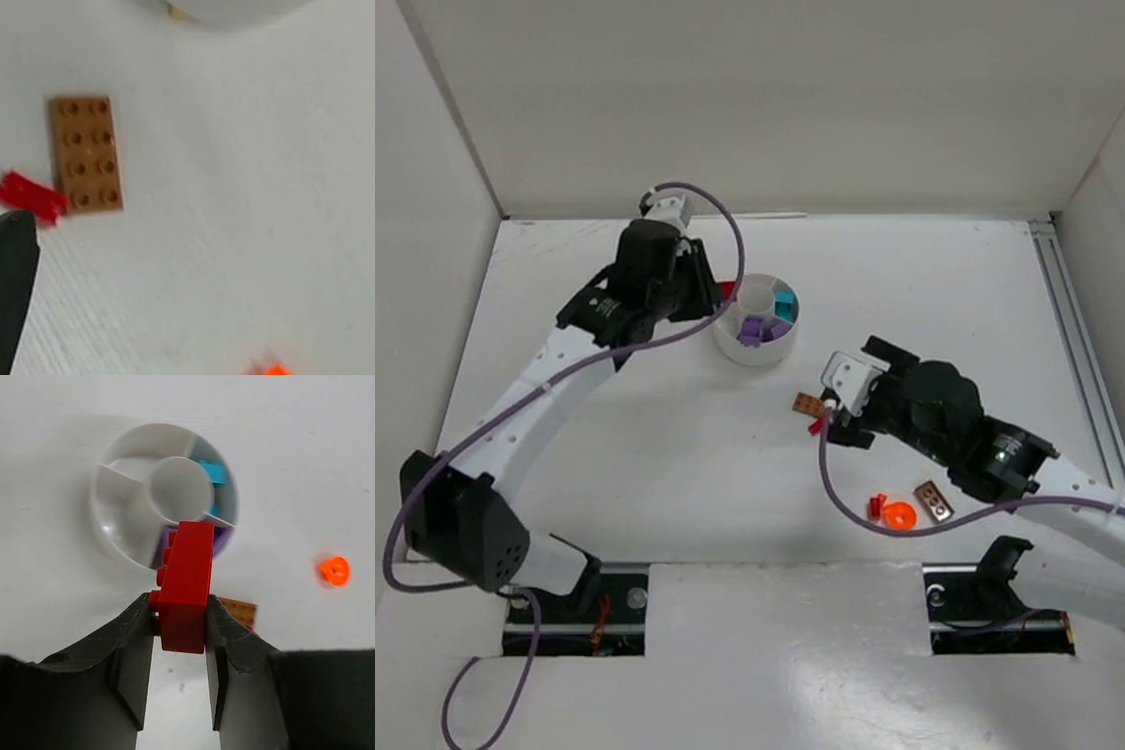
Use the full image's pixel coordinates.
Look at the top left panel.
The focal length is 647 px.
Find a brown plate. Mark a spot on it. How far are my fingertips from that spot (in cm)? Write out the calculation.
Where the fingertips would meet: pixel (221, 220), depth ≈ 14.9 cm
Brown plate: pixel (84, 153), depth ≈ 33.9 cm
Ahead = object depth - fingertip depth = 33.9 - 14.9 = 19.0 cm
Right of the fingertips ≈ -7.9 cm
Down from the fingertips ≈ -1.0 cm
Straight-line distance = sqrt(ahead^2 + right^2 + down^2) = sqrt(19.0^2 + (-7.9)^2 + (-1.0)^2) = 20.6 cm
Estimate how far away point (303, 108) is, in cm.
44.4
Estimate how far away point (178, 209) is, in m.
0.375
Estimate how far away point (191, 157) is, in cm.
38.7
